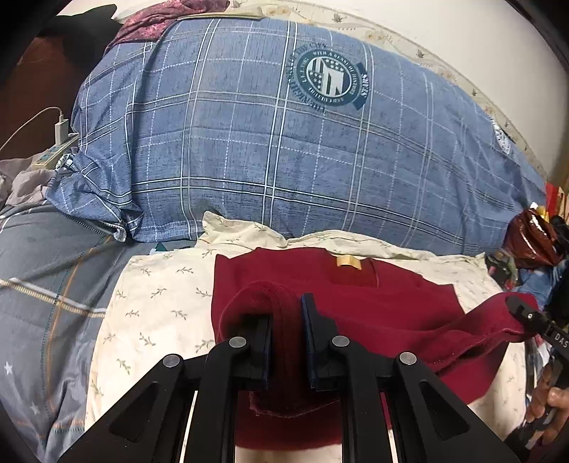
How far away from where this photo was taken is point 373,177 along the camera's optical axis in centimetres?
39.4

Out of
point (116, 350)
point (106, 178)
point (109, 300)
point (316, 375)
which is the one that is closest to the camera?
point (316, 375)

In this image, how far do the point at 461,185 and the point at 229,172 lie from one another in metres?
0.514

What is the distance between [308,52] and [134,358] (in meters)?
0.557

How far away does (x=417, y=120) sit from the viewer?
0.370 m

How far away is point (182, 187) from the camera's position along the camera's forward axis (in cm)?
38.9

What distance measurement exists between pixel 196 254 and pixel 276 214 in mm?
159

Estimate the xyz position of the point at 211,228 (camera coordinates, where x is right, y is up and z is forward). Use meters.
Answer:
(-0.134, 0.020, 0.390)

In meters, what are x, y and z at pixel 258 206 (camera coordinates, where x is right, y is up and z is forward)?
(-0.047, 0.060, 0.395)

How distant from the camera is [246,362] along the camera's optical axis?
7.0cm

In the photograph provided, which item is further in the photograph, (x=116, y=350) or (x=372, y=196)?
(x=372, y=196)

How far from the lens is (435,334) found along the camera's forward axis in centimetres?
17.9

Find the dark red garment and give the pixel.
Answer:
(373, 306)

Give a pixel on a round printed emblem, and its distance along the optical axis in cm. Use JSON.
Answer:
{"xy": [329, 79], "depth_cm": 35.1}

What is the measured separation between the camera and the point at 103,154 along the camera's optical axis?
326mm

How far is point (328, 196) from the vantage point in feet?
1.307

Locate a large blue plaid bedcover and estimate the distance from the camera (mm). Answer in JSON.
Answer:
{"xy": [248, 142], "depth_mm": 384}

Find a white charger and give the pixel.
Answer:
(61, 128)

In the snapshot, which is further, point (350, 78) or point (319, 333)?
point (350, 78)

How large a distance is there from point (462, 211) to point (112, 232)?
29.88 inches

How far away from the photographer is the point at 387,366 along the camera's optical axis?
0.066 metres
